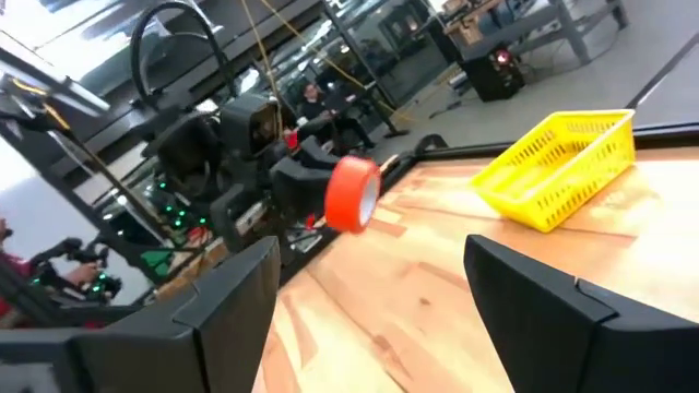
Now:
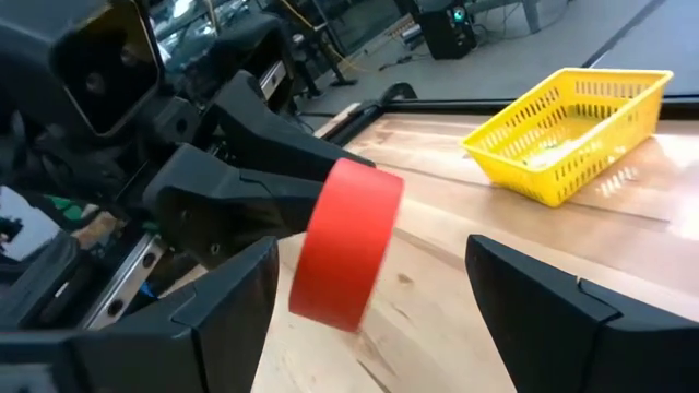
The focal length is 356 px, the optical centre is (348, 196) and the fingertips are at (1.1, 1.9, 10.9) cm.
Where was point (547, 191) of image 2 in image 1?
[538, 219]
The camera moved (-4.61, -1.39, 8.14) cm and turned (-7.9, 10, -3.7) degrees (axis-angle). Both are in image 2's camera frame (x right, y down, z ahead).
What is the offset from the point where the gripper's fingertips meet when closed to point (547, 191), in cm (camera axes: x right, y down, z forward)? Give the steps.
Same point in image 1: (538, 219)
Lens distortion: small
With the camera's turn undone = (538, 219) rotated by (7.9, -10, 3.7) degrees = (464, 179)
Parallax in x = 464 - 547 = -83 px
Pixels from centre = 464 - 348 = 116 px
Depth = (focal length * move right - pixels from centre * move ahead) / parallax = (356 * (-4.61) - 116 * 8.14) / (-83) = (-1641.16 - 944.24) / (-83) = -2585.4 / (-83) = 31.1 cm
Right of the camera: about 17.6 cm
Down from the camera: about -0.4 cm
Offset = (right, down, depth) - fingertips = (17.6, -0.4, 31.1) - (1.1, 1.9, 10.9) = (16.5, -2.3, 20.2) cm
Between the fingers? no
